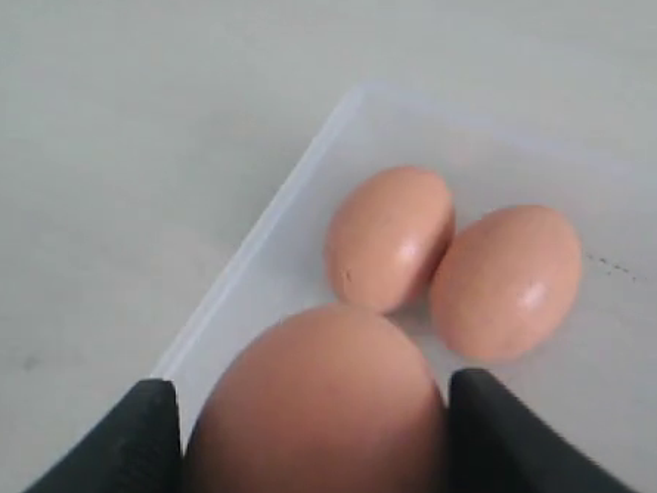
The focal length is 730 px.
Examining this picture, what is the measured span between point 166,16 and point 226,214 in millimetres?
134

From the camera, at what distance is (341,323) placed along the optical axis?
11.2 centimetres

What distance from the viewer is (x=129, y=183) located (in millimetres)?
342

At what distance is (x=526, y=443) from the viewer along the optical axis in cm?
9.3

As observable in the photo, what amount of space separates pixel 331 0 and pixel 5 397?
0.239 meters

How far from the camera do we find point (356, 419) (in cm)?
10.1

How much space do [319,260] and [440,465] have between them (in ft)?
0.636

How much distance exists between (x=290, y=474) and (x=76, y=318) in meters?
0.242

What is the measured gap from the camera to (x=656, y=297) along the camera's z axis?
0.263 m

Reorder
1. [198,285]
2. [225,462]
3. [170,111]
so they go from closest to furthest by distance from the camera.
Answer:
[225,462]
[198,285]
[170,111]

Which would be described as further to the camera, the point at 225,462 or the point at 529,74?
the point at 529,74

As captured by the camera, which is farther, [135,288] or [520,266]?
[135,288]

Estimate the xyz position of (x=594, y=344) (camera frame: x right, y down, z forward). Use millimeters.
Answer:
(93, 34, 260)

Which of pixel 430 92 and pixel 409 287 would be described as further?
pixel 430 92

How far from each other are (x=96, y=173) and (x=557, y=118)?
8.36 inches

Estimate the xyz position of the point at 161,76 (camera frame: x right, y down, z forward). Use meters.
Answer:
(-0.085, -0.087, 0.367)

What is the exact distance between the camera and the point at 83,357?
1.004 ft

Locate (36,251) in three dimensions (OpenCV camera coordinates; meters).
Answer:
(-0.137, 0.002, 0.337)

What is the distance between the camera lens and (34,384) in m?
0.306

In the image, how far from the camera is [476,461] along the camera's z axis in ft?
0.338

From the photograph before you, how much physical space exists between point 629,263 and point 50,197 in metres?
0.258

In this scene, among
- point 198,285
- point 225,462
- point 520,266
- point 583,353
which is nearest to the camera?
point 225,462

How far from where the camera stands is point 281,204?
0.316 meters
